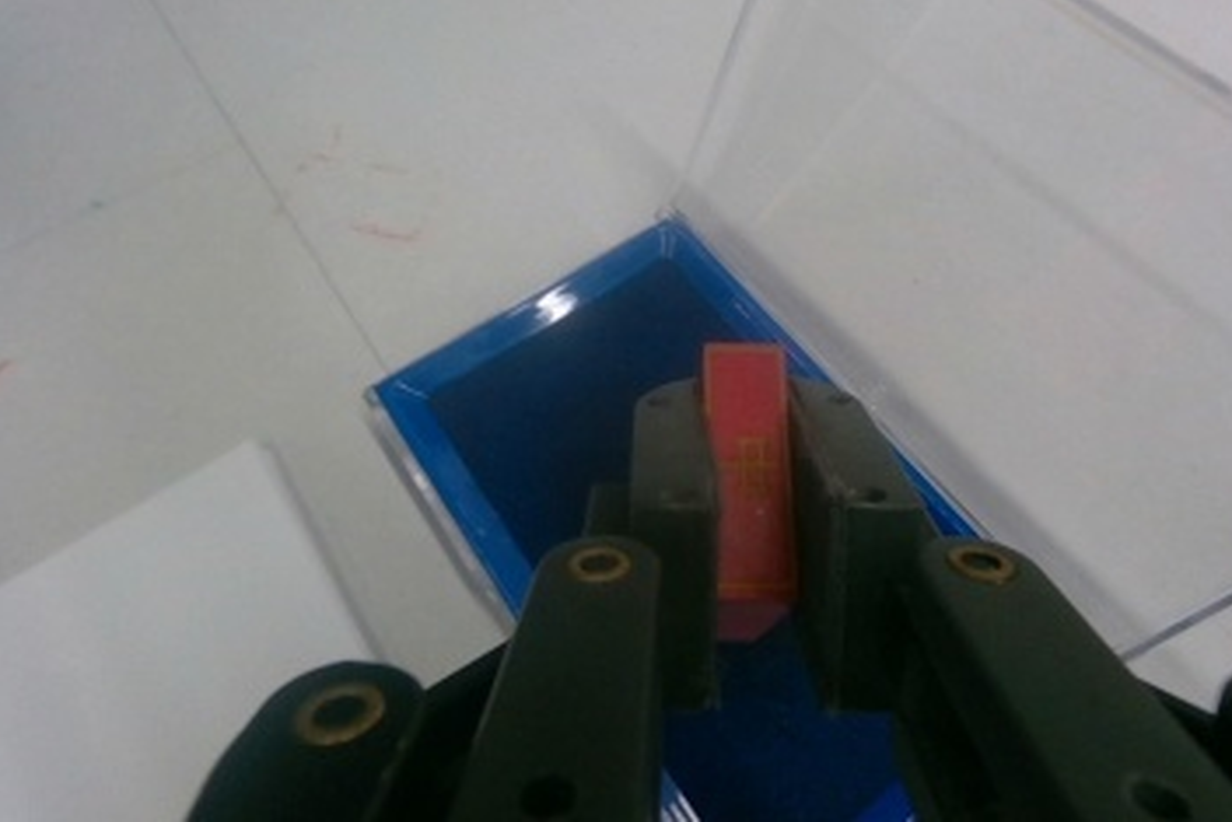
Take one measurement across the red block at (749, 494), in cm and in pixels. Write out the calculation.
Real size ≈ 4.1 cm
Endpoints: (743, 343), (755, 636)
Apparent size = √((755 − 743)² + (636 − 343)²) = 293 px
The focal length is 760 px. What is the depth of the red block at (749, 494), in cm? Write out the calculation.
Distance from the camera = focal length × real size ÷ apparent size = 760 × 4.1 ÷ 293 = 10.6 cm
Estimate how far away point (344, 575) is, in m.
0.164
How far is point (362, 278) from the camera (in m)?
0.201
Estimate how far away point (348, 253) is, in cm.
20.4
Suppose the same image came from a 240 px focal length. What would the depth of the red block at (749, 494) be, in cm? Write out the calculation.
Distance from the camera = focal length × real size ÷ apparent size = 240 × 4.1 ÷ 293 = 3.4 cm
